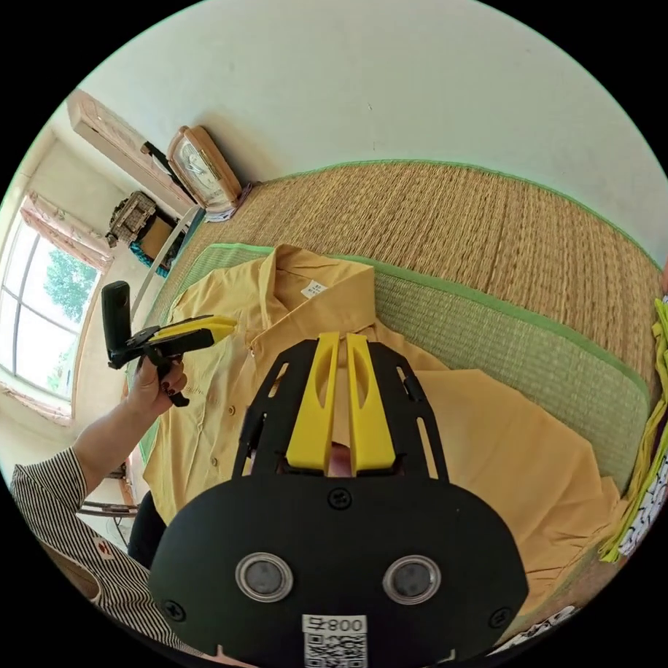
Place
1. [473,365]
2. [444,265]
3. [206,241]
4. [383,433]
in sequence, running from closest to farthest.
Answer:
[383,433] < [473,365] < [444,265] < [206,241]

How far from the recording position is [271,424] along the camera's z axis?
0.221ft

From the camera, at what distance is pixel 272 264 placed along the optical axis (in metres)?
0.256

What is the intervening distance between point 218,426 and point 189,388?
127mm

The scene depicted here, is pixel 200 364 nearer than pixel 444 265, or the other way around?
pixel 444 265

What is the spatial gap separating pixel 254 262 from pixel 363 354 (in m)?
0.305

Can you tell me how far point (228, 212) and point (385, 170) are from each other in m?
0.486

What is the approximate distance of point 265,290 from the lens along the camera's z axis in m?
0.253

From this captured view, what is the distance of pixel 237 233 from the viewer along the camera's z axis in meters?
0.434

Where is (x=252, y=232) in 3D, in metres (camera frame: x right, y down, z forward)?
(-0.175, -0.219, 0.391)

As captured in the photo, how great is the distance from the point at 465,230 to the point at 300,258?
0.688 feet

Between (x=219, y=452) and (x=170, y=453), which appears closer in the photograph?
(x=219, y=452)

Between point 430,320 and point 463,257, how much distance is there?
0.080 meters

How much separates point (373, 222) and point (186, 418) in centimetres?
44.0

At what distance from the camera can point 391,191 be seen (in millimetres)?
247

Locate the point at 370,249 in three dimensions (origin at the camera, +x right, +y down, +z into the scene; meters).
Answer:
(0.042, -0.100, 0.229)

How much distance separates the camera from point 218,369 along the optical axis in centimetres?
29.1

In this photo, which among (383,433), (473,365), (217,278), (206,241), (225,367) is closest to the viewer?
(383,433)

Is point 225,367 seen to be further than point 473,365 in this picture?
Yes

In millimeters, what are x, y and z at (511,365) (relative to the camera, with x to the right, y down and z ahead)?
(149, 25, 131)

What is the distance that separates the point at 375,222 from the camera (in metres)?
0.239

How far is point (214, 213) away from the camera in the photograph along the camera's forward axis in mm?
587

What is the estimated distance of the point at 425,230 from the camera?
0.678 feet
